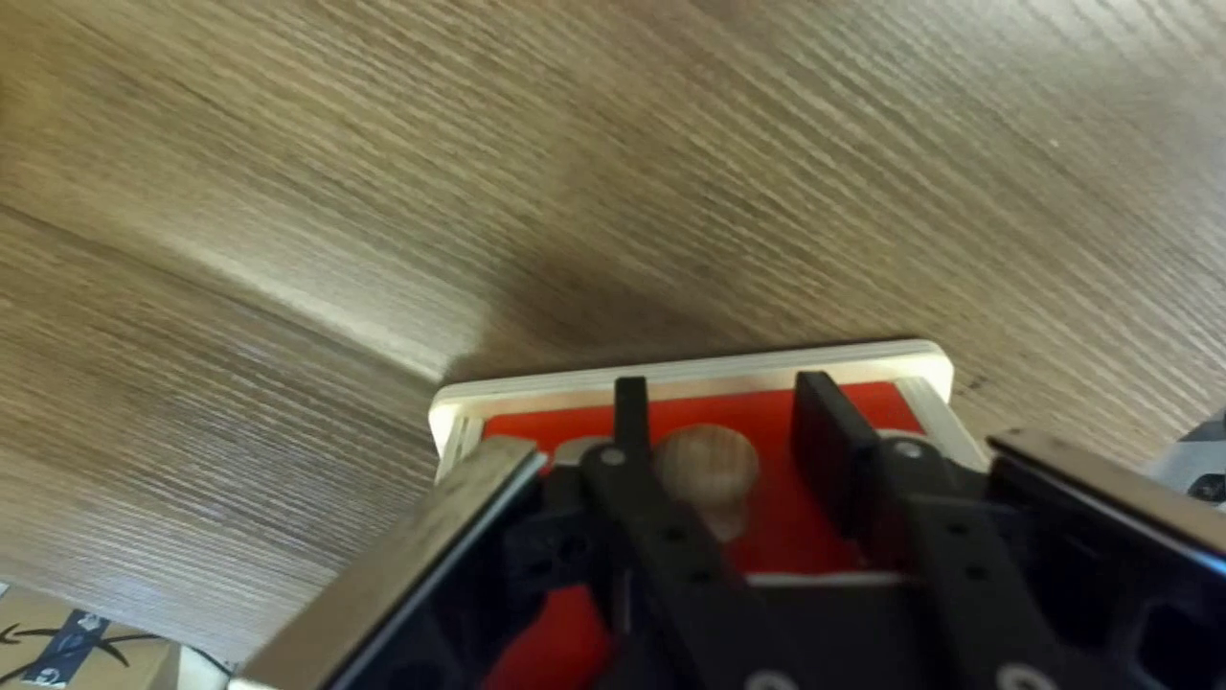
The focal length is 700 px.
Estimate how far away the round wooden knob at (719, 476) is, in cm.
16.0
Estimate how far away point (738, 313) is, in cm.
19.9
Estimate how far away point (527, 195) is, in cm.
18.2
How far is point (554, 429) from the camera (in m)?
0.19
